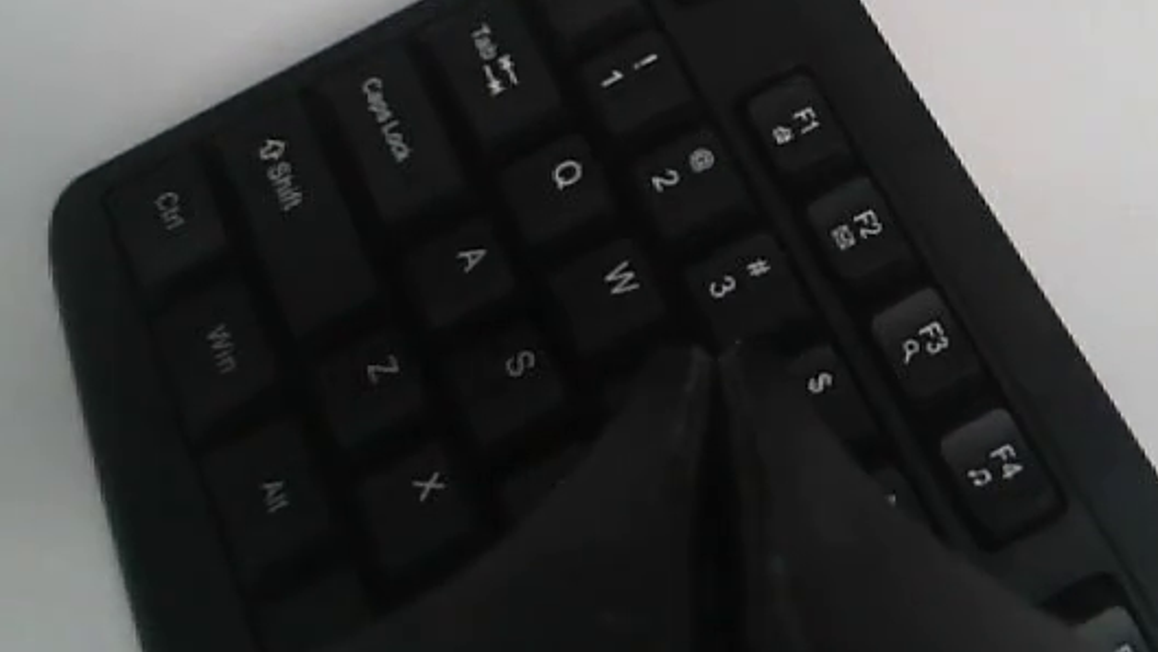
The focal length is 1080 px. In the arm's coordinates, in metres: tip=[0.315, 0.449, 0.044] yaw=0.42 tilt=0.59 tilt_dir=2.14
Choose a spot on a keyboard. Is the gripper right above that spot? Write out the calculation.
Keyboard: pixel (362, 303)
Going straight down, the gripper lands at: (733, 467)
Gap right in the picture ≈ -0.057 m
Gap up in the picture ≈ 0.024 m
Picture right, in the arm's axes = (cos(yaw), sin(yaw)) = (cos(0.42), sin(0.42)) = (0.913, 0.408)
Picture up, in the arm's axes = (-sin(yaw), cos(yaw)) = (-0.408, 0.913)
Move = gap right × picture right + gap up × picture up = -0.057 × (0.913, 0.408) + 0.024 × (-0.408, 0.913) = (-0.062, -0.001) m
Goal = tip + move = (0.315, 0.449) + (-0.062, -0.001) = (0.253, 0.448) m
Length of the move = √((-0.062)² + (-0.001)²) = 0.062 m
Lined up (within 0.02 m)? 0.062 ≥ 0.02, so no
